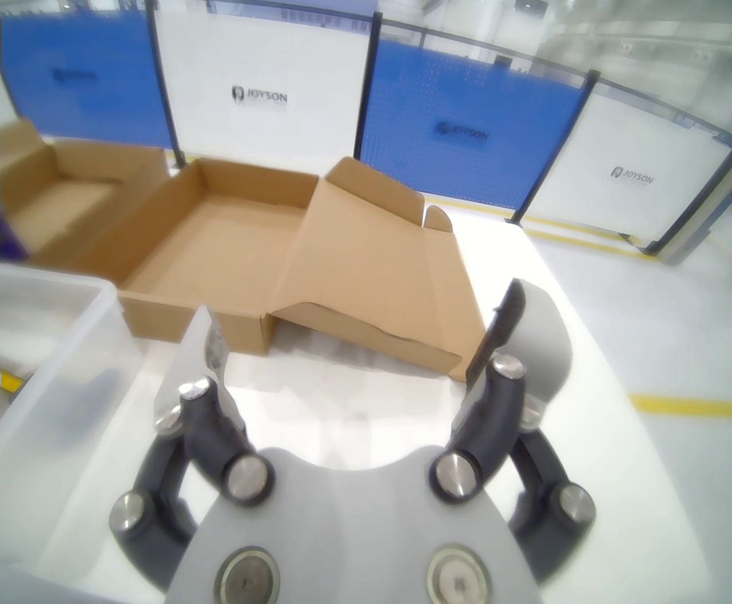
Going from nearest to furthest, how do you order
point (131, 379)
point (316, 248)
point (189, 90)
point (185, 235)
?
point (131, 379) → point (316, 248) → point (185, 235) → point (189, 90)

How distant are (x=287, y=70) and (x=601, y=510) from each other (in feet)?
7.93

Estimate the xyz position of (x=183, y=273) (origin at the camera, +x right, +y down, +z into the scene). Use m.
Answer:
(-0.230, -0.024, 0.359)

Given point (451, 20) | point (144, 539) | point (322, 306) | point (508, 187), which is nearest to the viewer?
point (144, 539)

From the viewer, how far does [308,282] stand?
0.29 meters

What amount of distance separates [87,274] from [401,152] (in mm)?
2228

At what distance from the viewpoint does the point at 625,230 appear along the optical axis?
2519 millimetres

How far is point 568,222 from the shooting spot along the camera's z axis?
2.52 meters

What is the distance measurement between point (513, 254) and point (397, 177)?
1977mm

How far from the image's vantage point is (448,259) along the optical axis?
18.16 inches

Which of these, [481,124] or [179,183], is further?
[481,124]

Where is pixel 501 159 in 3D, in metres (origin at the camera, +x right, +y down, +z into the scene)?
(1.148, -1.056, 2.127)

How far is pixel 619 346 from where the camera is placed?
162.7cm

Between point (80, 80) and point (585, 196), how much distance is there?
4190mm

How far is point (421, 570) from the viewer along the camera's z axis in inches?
1.80

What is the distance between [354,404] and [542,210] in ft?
9.43

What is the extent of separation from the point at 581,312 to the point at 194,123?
3.14 metres

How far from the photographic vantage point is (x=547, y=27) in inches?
62.57

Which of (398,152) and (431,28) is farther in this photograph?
(398,152)

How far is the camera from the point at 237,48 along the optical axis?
1721 millimetres

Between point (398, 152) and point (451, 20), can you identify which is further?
point (398, 152)

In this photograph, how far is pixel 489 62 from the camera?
1.72m

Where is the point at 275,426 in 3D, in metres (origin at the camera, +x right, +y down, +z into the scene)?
(-0.076, 0.124, 0.249)
